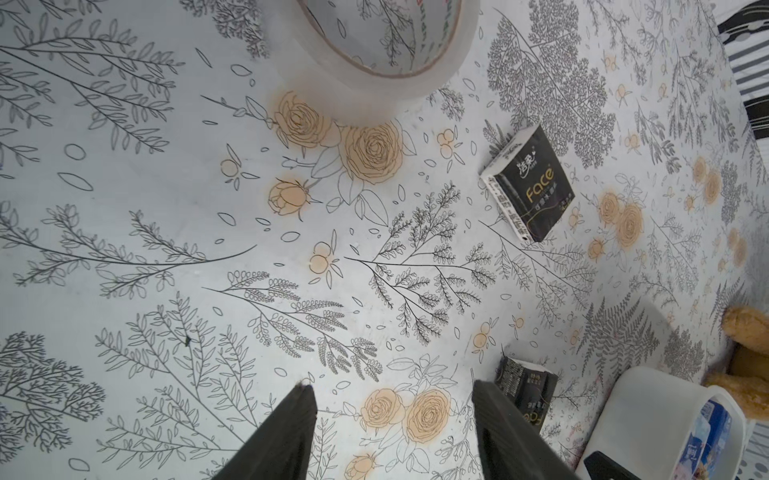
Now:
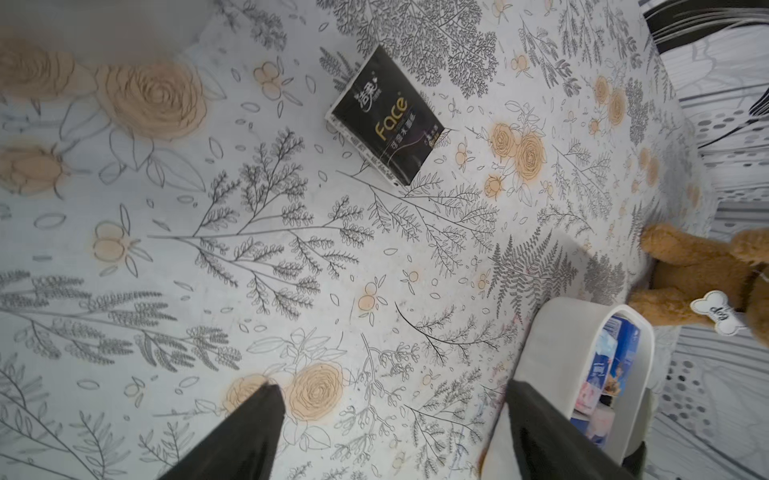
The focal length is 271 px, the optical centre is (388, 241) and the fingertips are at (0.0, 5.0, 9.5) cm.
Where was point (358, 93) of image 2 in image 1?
[520, 162]
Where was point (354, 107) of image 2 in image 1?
[513, 173]
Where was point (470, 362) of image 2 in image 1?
[552, 415]
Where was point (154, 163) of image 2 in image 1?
[361, 200]
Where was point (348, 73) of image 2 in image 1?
[501, 141]
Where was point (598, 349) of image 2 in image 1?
[693, 431]
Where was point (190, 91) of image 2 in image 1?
[394, 148]
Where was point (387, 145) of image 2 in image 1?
[532, 207]
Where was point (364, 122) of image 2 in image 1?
[518, 186]
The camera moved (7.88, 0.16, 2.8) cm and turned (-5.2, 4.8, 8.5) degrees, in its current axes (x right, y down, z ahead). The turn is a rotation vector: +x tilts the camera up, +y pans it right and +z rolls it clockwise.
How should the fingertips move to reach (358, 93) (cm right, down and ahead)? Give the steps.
Match in image 1: (520, 162)
Lens distortion: small
Without the rotation = (520, 162) rotated by (5.2, -4.8, -8.5) degrees = (482, 121)
Disparity in x = 482 - 358 = 124 px
Pixels from centre = 482 - 388 = 94 px
Depth = (focal length * move right - pixels from centre * move ahead) / disparity = (271 * 7.88 - 94 * 2.8) / 124 = (2135.48 - 263.2) / 124 = 1872.28 / 124 = 15.1 cm
Right of the camera ≈ -1.7 cm
Down from the camera ≈ -7.7 cm
Offset = (right, down, depth) - fingertips = (-1.7, -7.7, 15.1) - (0.0, 5.0, 9.5) = (-1.7, -12.7, 5.6) cm
Between the fingers? no
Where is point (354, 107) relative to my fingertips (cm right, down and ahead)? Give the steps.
Match in image 1: (513, 173)
Lens distortion: small
Without the rotation = (513, 173) rotated by (5.2, -4.8, -8.5) degrees = (477, 133)
Disparity in x = 477 - 354 = 123 px
Pixels from centre = 477 - 388 = 89 px
Depth = (focal length * move right - pixels from centre * move ahead) / disparity = (271 * 7.88 - 89 * 2.8) / 123 = (2135.48 - 249.2) / 123 = 1886.28 / 123 = 15.3 cm
Right of the camera ≈ -1.9 cm
Down from the camera ≈ -7.2 cm
Offset = (right, down, depth) - fingertips = (-1.9, -7.2, 15.3) - (0.0, 5.0, 9.5) = (-1.9, -12.2, 5.8) cm
Between the fingers? no
